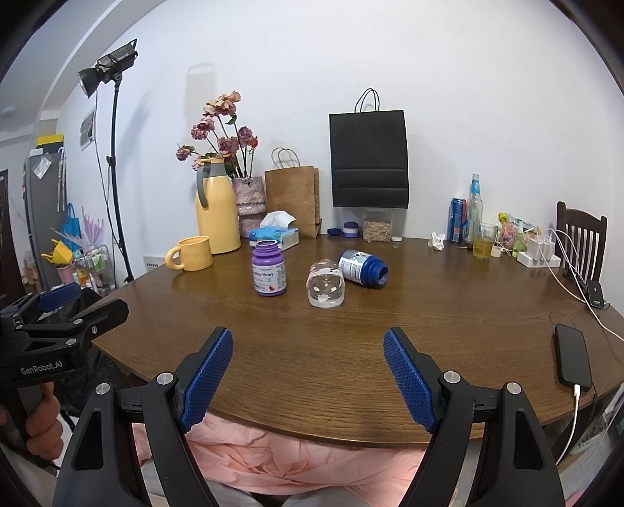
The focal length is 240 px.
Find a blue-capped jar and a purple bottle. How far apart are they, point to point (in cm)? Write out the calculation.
Blue-capped jar: pixel (367, 270), depth: about 44.5 cm
Purple bottle: pixel (267, 261), depth: about 42.7 cm
Offset across the image: about 18.5 cm
Depth offset = 44.5 - 42.7 = 1.8 cm
Total distance = sqrt(offset across the image^2 + depth offset^2) = sqrt(18.5^2 + 1.8^2) = 18.6 cm
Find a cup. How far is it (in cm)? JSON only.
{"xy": [486, 233], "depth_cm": 63.6}
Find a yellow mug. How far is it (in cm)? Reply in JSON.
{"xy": [195, 256], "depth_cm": 58.7}
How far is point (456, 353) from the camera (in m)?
0.262
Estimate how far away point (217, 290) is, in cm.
48.1
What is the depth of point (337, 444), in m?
0.180
